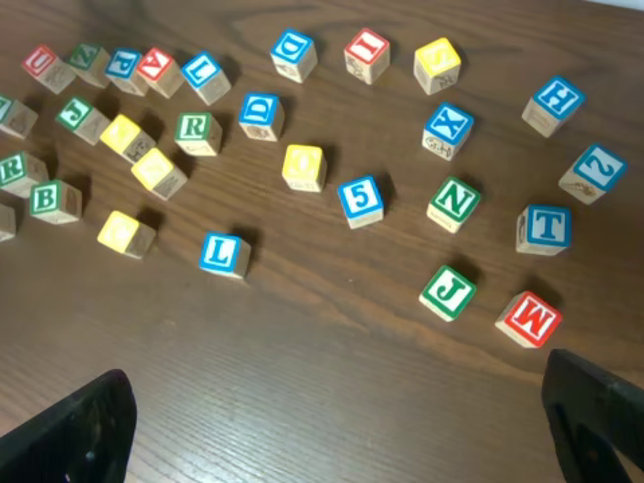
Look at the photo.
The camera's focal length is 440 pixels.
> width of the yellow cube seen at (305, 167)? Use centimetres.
~3.5 cm
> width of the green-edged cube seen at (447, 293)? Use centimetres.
~3.0 cm
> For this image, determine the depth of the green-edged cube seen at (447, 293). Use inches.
~12.7 in
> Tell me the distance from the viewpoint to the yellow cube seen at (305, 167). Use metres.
~0.365 m
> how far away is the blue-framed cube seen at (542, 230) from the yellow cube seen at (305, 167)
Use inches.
~7.5 in
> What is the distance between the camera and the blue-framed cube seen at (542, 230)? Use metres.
~0.323 m
